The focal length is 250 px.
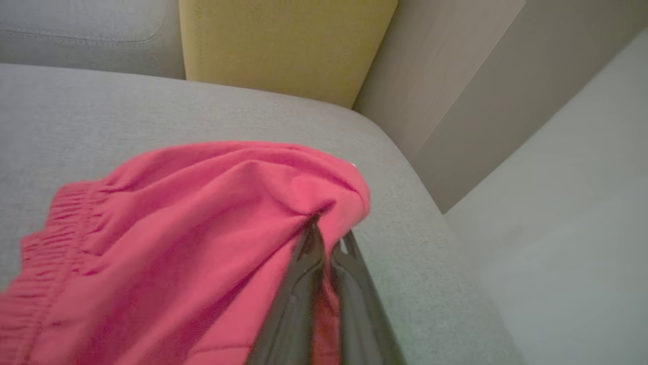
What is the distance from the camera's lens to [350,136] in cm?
32.0

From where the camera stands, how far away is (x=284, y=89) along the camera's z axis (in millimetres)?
412

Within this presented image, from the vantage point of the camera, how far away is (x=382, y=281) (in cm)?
19.1

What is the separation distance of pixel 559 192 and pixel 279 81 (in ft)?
1.567

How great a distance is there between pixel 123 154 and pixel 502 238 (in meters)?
0.556

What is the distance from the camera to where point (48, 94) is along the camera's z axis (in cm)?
20.6

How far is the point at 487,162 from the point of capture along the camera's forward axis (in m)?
0.443

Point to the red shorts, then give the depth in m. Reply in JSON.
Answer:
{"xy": [203, 228], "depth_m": 0.121}

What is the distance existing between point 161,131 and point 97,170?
0.062m

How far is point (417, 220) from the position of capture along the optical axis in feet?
0.821

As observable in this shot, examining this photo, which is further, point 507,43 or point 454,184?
point 454,184

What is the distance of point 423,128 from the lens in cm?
37.3

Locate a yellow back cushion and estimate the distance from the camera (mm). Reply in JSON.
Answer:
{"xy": [283, 46], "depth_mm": 360}

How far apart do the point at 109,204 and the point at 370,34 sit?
408mm

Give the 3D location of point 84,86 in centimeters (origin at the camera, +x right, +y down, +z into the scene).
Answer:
(-22.7, -11.0, 22.6)

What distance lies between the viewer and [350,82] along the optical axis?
440 millimetres

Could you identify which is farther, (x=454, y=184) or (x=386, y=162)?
(x=454, y=184)

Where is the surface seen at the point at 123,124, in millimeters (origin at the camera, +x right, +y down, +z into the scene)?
(-171, -67, 208)

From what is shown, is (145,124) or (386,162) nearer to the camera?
(145,124)
